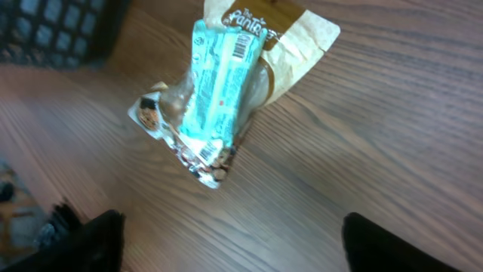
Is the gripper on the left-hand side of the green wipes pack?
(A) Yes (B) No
B
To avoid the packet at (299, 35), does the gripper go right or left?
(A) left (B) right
A
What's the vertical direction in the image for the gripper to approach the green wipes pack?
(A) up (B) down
A
